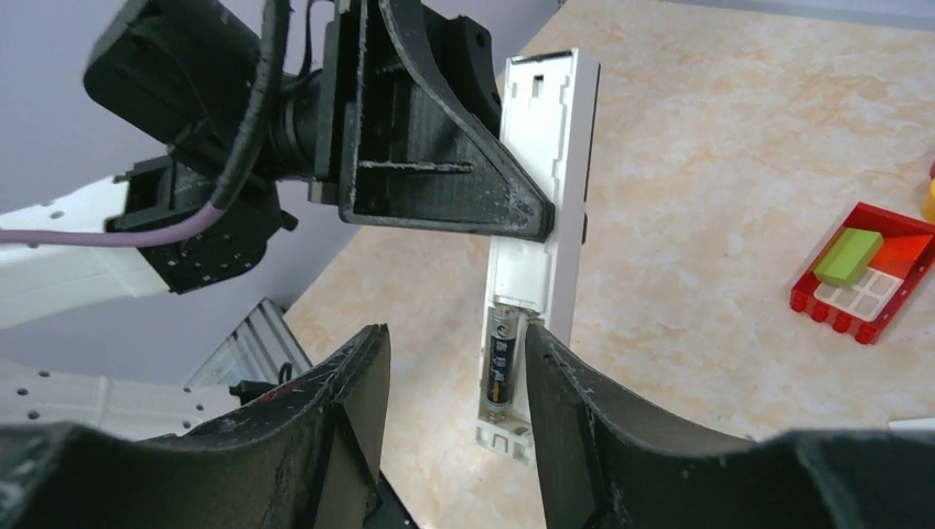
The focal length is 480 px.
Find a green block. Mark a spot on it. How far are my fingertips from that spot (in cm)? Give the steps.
Where the fingertips would meet: pixel (455, 333), depth ≈ 14.9 cm
Green block: pixel (848, 257), depth ≈ 38.4 cm
Ahead = object depth − fingertip depth = 38.4 − 14.9 = 23.5 cm
Right of the fingertips ≈ 31.4 cm
Down from the fingertips ≈ -2.9 cm
Straight-line distance = √(ahead² + right² + down²) = √(23.5² + 31.4² + (-2.9)²) = 39.3 cm
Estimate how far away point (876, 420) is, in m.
0.35
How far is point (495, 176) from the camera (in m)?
0.17
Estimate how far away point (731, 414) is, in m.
0.39
